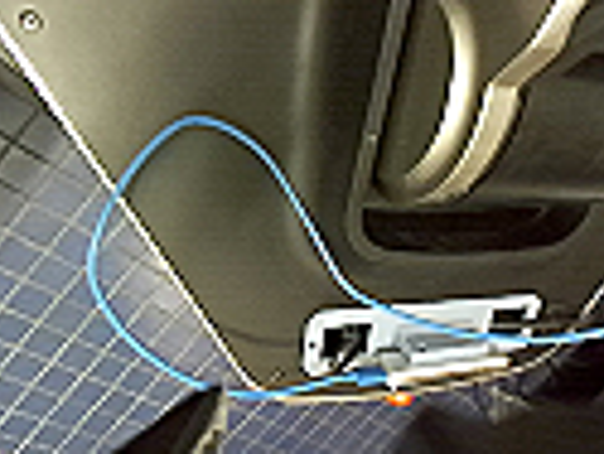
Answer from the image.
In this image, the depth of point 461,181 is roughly 8.7 inches.
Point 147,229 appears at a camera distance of 9.9 inches.
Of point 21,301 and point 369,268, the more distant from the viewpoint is point 21,301.
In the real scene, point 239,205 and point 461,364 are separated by 8.5 inches, point to point.
